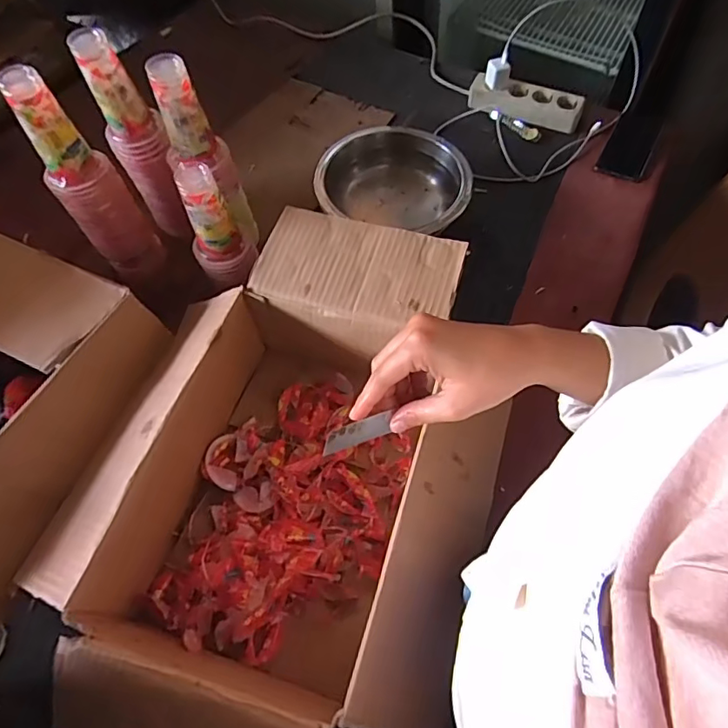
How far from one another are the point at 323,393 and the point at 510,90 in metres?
0.655

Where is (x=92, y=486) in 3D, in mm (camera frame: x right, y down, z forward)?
(-267, 119, 546)

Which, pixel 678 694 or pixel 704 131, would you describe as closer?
pixel 678 694

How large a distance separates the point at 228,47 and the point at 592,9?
2.669 feet

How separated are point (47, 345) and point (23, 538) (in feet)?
0.643

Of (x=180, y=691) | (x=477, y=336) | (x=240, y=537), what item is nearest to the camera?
(x=477, y=336)

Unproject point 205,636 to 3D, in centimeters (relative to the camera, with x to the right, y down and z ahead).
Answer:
(-15.0, 26.0, 53.4)

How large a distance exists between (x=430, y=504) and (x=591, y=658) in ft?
0.921

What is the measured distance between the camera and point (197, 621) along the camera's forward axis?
0.536 m

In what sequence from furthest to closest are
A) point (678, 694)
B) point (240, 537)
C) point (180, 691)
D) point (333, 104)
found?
point (333, 104) → point (240, 537) → point (180, 691) → point (678, 694)

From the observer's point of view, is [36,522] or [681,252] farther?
[681,252]

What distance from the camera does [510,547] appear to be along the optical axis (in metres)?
0.374

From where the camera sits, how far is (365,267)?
57.5 cm

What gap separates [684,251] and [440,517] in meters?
0.801

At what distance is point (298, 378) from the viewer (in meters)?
0.673

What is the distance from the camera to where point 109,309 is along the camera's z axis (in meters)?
0.583

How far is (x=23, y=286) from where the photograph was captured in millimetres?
605

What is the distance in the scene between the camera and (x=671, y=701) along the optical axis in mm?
177

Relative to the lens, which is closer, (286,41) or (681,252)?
(681,252)

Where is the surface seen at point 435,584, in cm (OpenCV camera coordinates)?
(6.5, 19.3, 47.2)

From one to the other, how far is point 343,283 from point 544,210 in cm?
41.2

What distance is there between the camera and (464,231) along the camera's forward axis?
2.523 ft

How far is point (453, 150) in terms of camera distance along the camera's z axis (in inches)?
29.68
